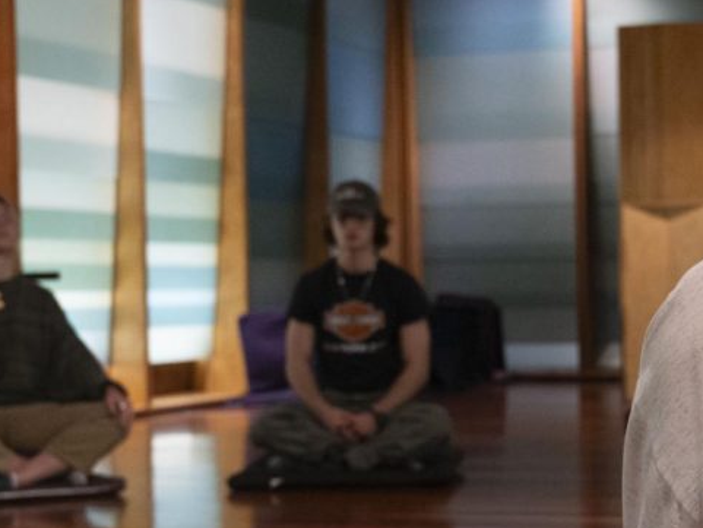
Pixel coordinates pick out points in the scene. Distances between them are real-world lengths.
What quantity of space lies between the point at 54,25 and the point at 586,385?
3.94 m

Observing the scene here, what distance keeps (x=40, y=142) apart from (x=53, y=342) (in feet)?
8.15

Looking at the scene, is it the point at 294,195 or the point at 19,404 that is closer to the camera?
the point at 19,404

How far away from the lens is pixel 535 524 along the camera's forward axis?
190 inches

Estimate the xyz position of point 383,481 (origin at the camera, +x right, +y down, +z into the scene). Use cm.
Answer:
(10, 72, 575)

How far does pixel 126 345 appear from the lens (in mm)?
8855

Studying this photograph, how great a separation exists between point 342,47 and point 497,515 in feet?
20.3

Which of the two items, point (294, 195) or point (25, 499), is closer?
point (25, 499)

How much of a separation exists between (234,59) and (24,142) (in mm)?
1963

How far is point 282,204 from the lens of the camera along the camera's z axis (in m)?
10.4

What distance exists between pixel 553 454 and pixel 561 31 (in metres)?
5.01

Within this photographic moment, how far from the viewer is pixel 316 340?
600cm

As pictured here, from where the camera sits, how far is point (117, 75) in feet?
29.2

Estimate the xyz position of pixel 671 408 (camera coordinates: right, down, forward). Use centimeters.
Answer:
(34, 15, 183)

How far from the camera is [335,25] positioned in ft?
35.4

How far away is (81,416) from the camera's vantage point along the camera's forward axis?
19.2ft

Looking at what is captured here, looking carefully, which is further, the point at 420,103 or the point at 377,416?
the point at 420,103

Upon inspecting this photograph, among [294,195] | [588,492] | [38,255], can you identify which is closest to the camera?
[588,492]

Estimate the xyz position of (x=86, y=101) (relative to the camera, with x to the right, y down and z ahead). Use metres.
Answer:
(-1.26, -0.77, 8.62)

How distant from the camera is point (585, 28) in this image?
11087 millimetres

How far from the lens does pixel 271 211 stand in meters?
10.3

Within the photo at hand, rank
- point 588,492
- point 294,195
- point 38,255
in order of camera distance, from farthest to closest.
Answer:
1. point 294,195
2. point 38,255
3. point 588,492

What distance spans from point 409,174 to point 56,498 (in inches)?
238
